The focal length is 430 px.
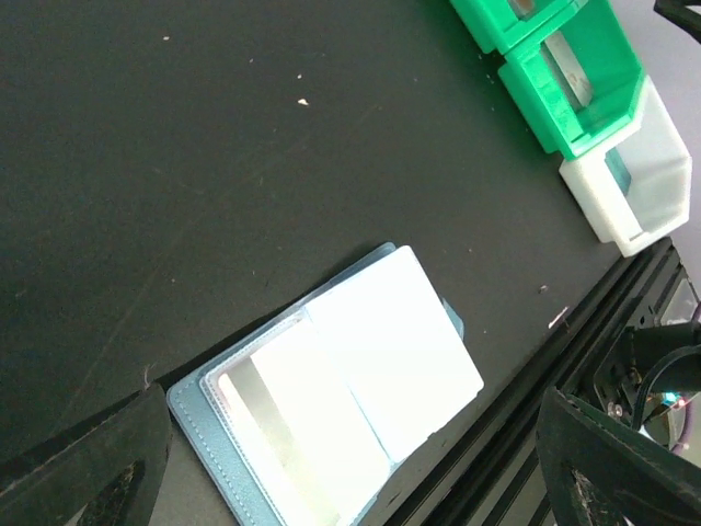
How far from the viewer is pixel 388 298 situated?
0.23 m

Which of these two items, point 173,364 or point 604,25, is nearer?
point 173,364

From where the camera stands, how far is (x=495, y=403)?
29.7 cm

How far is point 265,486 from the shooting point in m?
0.17

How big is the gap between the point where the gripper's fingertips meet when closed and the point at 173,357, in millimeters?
110

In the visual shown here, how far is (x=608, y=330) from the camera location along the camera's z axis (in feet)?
1.38

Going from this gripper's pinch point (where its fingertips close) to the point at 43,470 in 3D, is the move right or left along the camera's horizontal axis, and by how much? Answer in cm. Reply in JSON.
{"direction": "left", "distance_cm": 4.4}

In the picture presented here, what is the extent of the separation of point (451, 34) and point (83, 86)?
32.4 cm

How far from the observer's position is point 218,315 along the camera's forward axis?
19.3 cm

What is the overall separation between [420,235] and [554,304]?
16.6 centimetres

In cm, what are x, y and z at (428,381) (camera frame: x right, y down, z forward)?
(4.2, 6.2, 23.2)

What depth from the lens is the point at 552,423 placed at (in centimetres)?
8.8

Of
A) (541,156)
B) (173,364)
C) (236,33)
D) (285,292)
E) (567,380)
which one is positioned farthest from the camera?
(541,156)

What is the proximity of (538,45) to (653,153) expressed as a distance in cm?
24.5

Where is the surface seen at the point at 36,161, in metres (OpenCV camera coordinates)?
(-0.122, -0.041, 0.165)

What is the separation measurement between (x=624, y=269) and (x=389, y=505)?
43.1 cm

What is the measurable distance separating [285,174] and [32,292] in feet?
0.42

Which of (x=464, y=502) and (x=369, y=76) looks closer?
(x=464, y=502)

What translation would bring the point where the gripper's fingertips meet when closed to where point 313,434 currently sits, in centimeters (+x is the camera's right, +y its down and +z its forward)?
(-1.8, 4.3, 9.9)

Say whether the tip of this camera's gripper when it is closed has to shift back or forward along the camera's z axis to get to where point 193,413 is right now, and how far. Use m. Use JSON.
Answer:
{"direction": "forward", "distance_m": 0.072}

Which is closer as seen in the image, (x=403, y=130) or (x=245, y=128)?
(x=245, y=128)

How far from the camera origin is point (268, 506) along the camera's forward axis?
0.576 feet

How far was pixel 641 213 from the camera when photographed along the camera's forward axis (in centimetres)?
47.0

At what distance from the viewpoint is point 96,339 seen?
16.2cm

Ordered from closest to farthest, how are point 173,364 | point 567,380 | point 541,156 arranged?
point 173,364
point 567,380
point 541,156

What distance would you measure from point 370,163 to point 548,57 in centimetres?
31.6

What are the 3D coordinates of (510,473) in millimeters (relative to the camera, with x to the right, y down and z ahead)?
(105, 137, 281)
